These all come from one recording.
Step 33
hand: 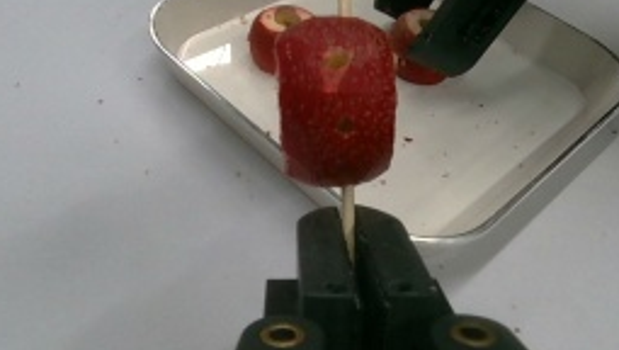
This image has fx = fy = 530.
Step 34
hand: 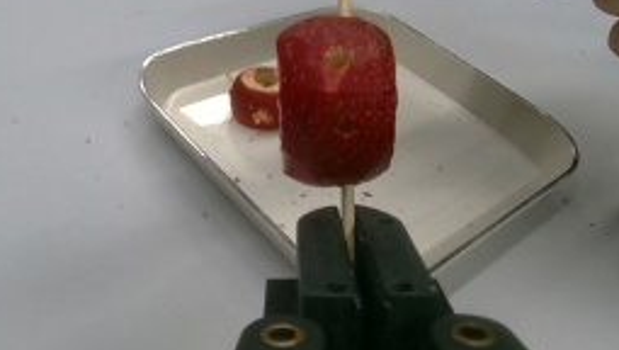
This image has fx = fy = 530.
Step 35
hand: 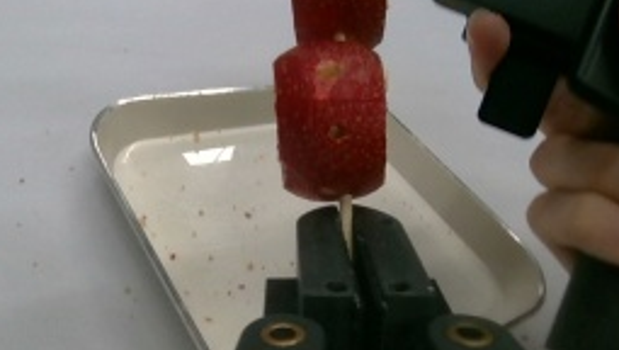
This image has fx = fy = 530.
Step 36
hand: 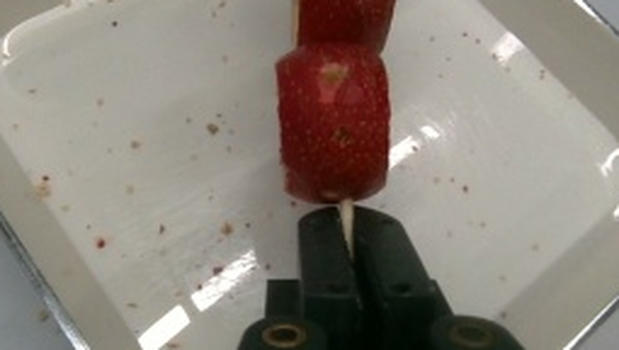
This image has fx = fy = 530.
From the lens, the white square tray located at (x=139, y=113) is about 130 millimetres away.
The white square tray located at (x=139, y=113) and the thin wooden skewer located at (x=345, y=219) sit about 64 millimetres from each other.
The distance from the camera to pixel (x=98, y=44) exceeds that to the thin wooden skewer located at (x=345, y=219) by 41 millimetres.
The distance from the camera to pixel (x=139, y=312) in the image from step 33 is 141 millimetres.
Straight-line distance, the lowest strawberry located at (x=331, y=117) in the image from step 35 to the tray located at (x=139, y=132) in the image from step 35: 150 millimetres.
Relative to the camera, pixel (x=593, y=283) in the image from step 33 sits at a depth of 168 millimetres.
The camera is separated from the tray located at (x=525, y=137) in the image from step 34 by 252 millimetres.
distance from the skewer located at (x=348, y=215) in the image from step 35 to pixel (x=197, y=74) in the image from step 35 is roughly 204 millimetres
